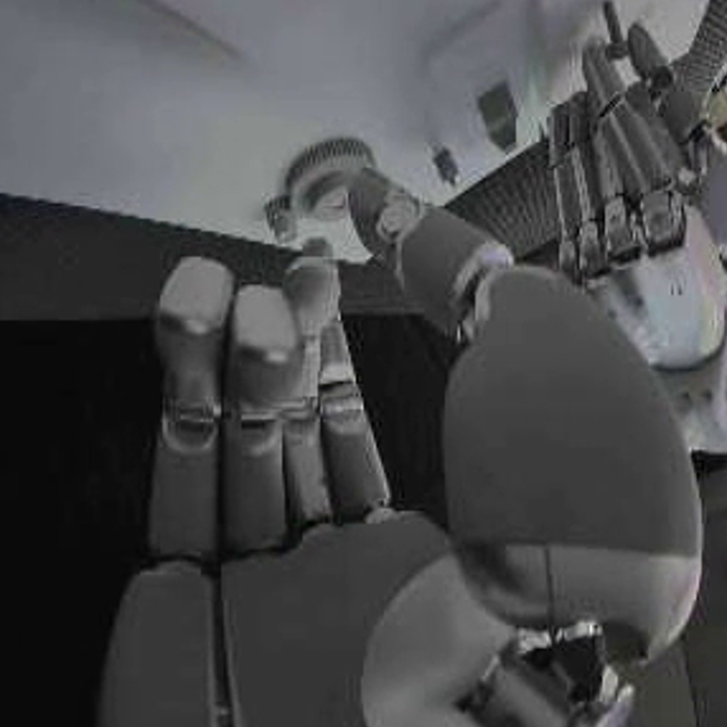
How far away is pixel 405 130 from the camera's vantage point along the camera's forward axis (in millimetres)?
198

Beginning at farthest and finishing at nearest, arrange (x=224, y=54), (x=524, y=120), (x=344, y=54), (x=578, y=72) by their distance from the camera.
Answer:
1. (x=524, y=120)
2. (x=578, y=72)
3. (x=344, y=54)
4. (x=224, y=54)

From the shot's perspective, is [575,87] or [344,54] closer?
[344,54]

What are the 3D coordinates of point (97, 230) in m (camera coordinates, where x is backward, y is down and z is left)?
(-0.164, -0.059, 0.160)

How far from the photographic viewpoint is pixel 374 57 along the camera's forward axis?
0.138 meters

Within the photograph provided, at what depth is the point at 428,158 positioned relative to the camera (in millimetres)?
237

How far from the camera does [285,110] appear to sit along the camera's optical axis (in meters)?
0.150

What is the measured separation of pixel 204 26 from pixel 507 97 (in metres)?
0.168

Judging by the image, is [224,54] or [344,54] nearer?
[224,54]

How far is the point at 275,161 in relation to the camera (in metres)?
0.182

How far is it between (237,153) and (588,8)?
209mm

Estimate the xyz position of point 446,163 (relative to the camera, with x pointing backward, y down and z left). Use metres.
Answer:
(-0.210, -0.107, -0.055)

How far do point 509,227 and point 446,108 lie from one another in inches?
13.51

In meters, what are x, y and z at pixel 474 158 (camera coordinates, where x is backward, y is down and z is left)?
(-0.257, -0.137, -0.092)

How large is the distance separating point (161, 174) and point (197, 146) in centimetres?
2.4

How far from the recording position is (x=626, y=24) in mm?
132

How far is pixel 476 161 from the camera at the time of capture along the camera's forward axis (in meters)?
0.263

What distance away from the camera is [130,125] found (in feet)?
0.387

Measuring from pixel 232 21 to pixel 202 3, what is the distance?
14 mm

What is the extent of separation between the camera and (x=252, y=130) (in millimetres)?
154

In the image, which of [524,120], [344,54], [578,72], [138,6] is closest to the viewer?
[138,6]

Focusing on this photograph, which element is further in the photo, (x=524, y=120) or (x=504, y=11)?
(x=524, y=120)

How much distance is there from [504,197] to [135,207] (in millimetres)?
373
